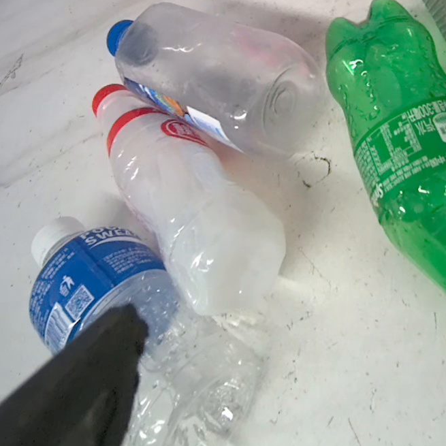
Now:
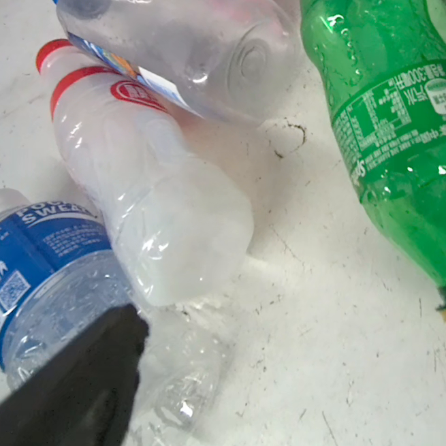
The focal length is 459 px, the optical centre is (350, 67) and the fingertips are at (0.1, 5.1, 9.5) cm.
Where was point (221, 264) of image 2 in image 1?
[257, 282]
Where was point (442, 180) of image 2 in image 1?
out of view
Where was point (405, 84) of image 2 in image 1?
[416, 117]
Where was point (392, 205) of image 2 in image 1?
[407, 224]
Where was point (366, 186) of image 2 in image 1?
[384, 206]
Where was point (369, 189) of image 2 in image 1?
[387, 209]
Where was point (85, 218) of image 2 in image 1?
[136, 241]
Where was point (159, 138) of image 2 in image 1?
[203, 169]
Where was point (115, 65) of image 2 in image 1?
[165, 105]
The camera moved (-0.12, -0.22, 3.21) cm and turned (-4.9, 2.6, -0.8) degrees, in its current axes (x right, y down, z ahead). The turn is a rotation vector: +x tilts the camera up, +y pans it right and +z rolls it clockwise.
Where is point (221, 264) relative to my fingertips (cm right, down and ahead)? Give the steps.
Same point in image 1: (257, 282)
Lens distortion: small, but non-square pixels can throw off triangulation
Estimated depth ≈ 19.6 cm
Right of the camera ≈ -5.5 cm
Down from the camera ≈ 7.9 cm
From the fingertips = (right, down, depth) − fingertips = (-5.5, 7.9, 19.6) − (0.1, 5.1, 9.5) = (-5.6, 2.8, 10.1) cm
Would the fingertips close on that exact spot? no
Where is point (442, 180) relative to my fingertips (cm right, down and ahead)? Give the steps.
Same point in image 1: out of view, so can't triangulate
Estimated depth ≈ 16.2 cm
Right of the camera ≈ 3.3 cm
Down from the camera ≈ 3.7 cm
From the fingertips = (right, down, depth) − fingertips = (3.3, 3.7, 16.2) − (0.1, 5.1, 9.5) = (3.2, -1.4, 6.7) cm
Would the fingertips close on that exact spot? no
